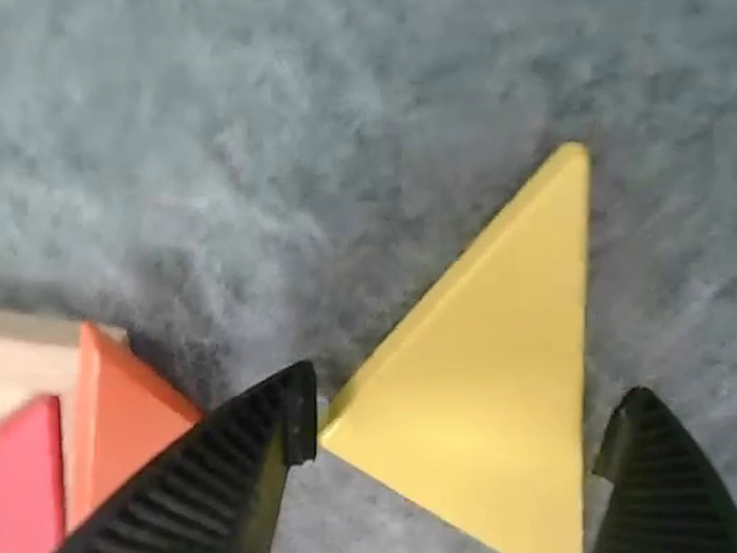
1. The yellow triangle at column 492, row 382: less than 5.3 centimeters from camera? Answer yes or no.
no
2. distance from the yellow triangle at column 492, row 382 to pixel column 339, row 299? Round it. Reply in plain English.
The distance is about 3 centimeters.
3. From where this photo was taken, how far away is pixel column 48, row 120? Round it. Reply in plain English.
Estimated at 10 centimeters.
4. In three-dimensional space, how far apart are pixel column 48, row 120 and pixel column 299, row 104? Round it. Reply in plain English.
Somewhere around 4 centimeters.
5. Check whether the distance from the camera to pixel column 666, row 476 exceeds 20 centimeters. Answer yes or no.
no
